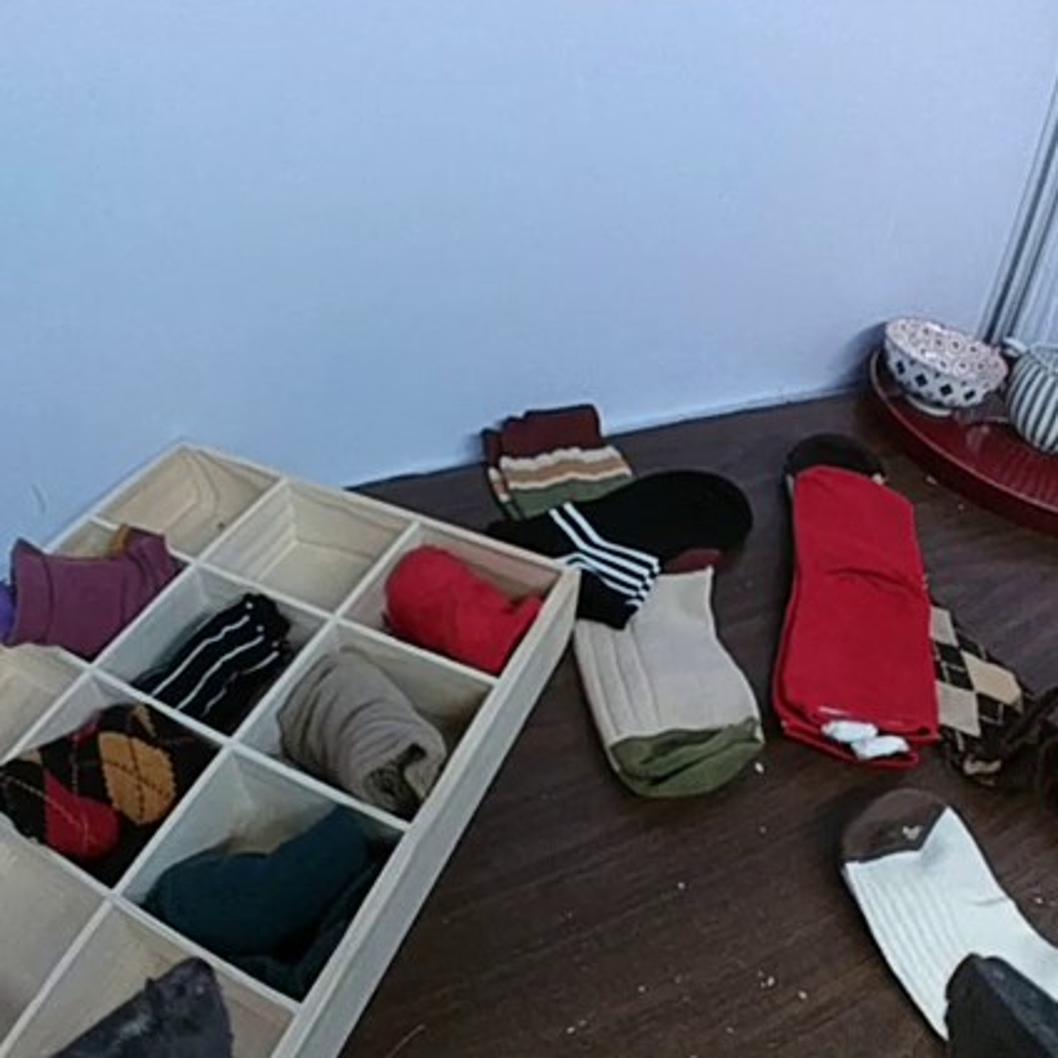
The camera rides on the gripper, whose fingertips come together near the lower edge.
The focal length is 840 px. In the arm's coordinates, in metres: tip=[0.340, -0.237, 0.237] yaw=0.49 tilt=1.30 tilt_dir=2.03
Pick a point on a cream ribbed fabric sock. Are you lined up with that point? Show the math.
Cream ribbed fabric sock: pixel (922, 882)
Spot straight below the gripper: below the picture
Gap right in the picture ≈ 0.170 m
Gap up in the picture ≈ 0.140 m
Picture right, in the arm's axes = (cos(yaw), sin(yaw)) = (cos(0.49), sin(0.49)) = (0.882, 0.471)
Picture up, in the arm's axes = (-sin(yaw), cos(yaw)) = (-0.471, 0.882)
Move = gap right × picture right + gap up × picture up = 0.170 × (0.882, 0.471) + 0.140 × (-0.471, 0.882) = (0.084, 0.204) m
Target = tip + move = (0.340, -0.237) + (0.084, 0.204) = (0.424, -0.033) m
Distance to move = √(0.084² + 0.204²) = 0.221 m
Lined up (within 0.02 m)? 0.221 ≥ 0.02, so no
